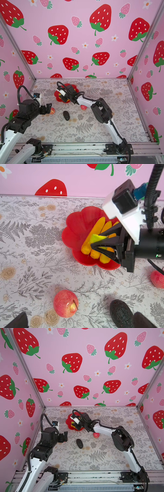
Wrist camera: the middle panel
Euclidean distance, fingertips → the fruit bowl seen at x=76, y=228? 35.2 cm
